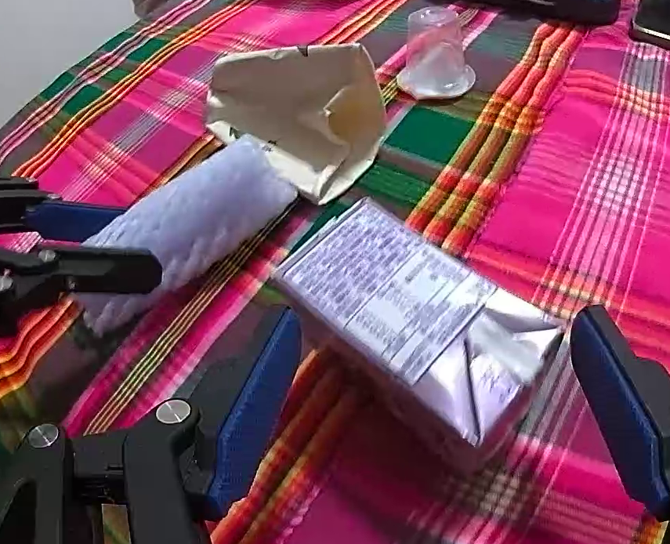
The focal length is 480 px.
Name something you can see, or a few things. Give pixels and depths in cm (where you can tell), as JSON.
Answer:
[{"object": "crumpled cream paper bag", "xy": [302, 113], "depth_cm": 21.6}, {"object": "silver drink carton", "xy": [420, 324], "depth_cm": 11.4}, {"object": "upturned clear plastic cup", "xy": [440, 54]}]

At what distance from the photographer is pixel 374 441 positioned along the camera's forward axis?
0.152 meters

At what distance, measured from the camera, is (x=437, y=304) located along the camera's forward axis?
0.116 m

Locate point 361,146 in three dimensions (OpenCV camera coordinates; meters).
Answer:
(0.012, -0.058, 0.220)

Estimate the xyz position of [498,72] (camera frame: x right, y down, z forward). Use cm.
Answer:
(9.1, -11.3, 24.7)

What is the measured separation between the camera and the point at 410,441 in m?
0.149

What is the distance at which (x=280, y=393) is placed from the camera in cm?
10.9

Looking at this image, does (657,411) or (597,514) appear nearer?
(657,411)

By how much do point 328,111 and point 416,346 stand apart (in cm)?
13.5

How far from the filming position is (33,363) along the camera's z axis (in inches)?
7.98

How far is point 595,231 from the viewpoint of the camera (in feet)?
0.570

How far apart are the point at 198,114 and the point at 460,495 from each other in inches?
10.10

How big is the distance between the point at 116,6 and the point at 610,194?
1471 millimetres

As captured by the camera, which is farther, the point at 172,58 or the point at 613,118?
the point at 172,58

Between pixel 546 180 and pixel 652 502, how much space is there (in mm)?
161

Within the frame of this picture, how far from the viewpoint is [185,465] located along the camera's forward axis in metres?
0.078

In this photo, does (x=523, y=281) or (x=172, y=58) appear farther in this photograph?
(x=172, y=58)

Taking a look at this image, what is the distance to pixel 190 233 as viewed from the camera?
0.625 ft
